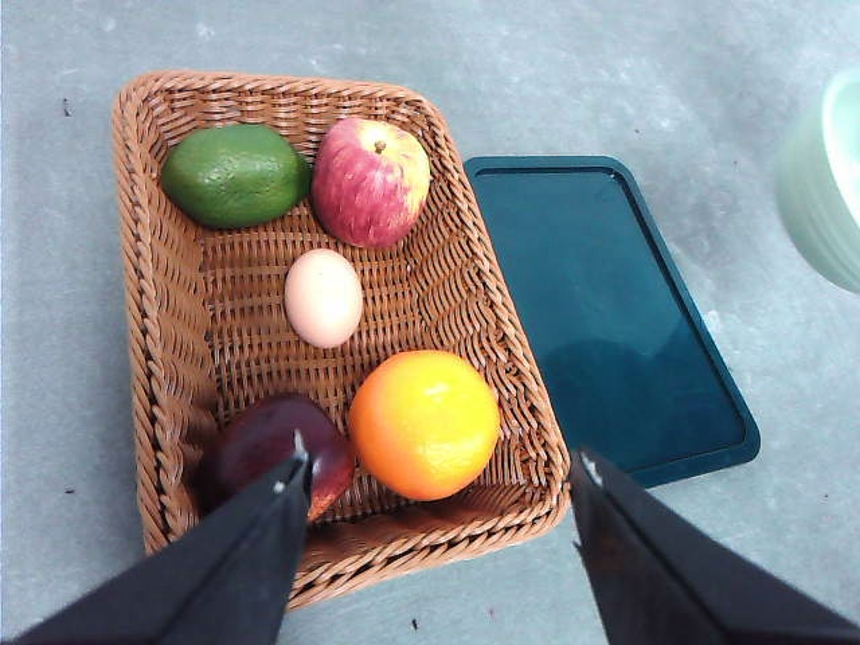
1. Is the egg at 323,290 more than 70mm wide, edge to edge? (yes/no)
no
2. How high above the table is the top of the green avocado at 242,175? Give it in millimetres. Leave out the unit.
68
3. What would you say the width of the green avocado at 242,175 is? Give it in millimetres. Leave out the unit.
56
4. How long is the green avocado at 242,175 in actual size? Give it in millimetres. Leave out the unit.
82
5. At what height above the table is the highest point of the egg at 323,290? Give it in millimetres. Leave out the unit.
51
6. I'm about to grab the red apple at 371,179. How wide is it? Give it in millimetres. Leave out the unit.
68
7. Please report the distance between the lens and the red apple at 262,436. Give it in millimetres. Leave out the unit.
268
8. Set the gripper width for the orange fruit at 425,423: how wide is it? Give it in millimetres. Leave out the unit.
73
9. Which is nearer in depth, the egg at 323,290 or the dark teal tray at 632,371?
egg
